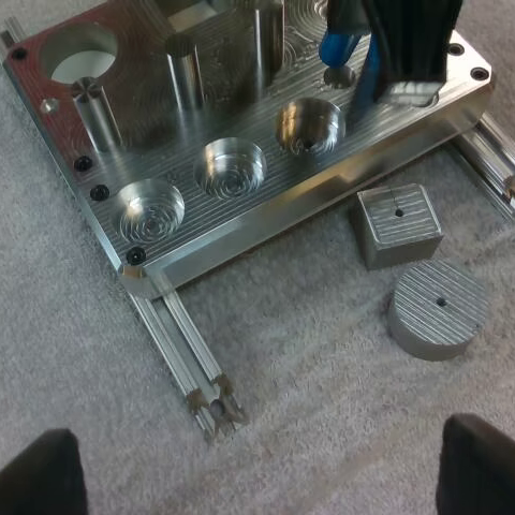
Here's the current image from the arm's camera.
**The square block at 396,224 width, in centimeters? Format: JSON**
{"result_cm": 4.3}

**So how far away from us is the square block at 396,224 in this picture, in centimeters? Format: JSON**
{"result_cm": 35.5}

**Teleop here, how wide is the round grey disc so I can set the jaws, in centimeters? Format: JSON**
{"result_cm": 4.6}

